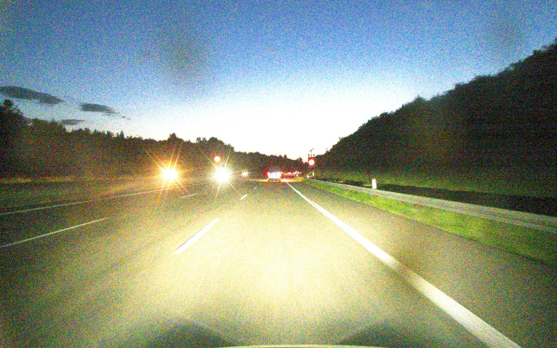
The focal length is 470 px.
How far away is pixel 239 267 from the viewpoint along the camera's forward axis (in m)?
7.45

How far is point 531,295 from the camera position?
238 inches

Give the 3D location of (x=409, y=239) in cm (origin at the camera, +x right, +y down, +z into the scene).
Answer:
(299, 153, 1106)

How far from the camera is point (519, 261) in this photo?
27.8ft

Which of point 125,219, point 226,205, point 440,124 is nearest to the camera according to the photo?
point 125,219

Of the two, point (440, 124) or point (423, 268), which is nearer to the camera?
point (423, 268)

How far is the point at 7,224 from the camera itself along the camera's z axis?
12.8 metres

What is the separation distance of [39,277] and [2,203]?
13120 millimetres

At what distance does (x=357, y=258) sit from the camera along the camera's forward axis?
849 cm

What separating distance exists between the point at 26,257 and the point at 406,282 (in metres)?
6.38

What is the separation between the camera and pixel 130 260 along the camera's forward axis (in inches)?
313

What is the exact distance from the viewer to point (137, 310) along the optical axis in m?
5.17

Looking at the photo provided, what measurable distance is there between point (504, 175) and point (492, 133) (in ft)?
33.7

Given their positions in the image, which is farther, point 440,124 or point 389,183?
point 440,124

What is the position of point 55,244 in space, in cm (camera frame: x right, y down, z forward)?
(-465, 142, 957)

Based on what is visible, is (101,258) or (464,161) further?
(464,161)

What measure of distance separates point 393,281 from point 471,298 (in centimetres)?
119

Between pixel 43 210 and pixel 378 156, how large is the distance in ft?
143

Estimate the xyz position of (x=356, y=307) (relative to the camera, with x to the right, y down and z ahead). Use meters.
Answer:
(0.83, 1.48, 5.34)

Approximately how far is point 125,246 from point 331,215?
9.26 metres

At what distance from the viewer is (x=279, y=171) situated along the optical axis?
238 ft

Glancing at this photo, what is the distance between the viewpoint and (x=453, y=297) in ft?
19.2

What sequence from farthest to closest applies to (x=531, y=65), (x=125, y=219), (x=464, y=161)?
(x=531, y=65), (x=464, y=161), (x=125, y=219)
